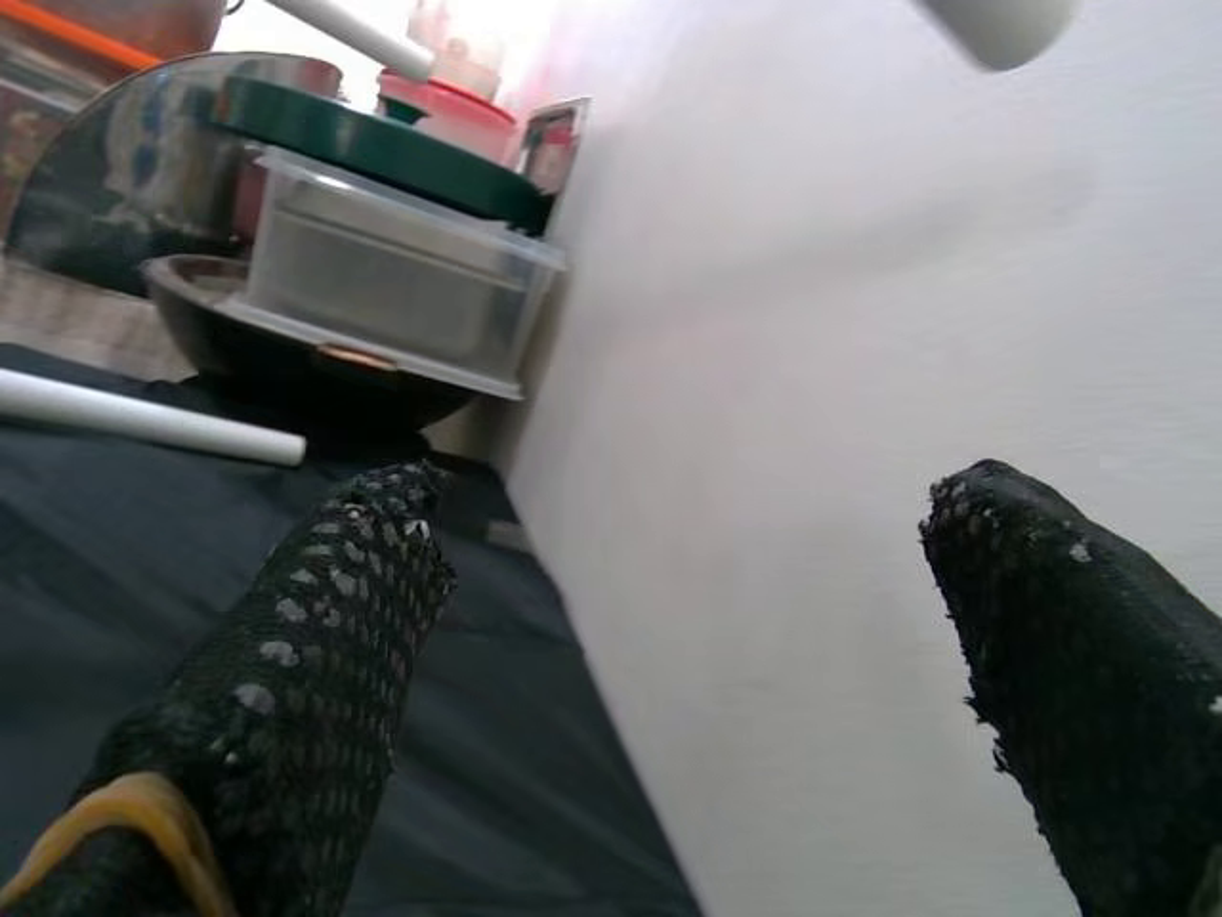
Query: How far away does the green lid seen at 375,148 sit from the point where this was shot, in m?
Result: about 0.67 meters
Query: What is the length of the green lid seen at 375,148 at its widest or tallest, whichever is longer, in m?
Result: about 0.32 meters
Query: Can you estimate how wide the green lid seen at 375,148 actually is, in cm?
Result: about 5 centimeters
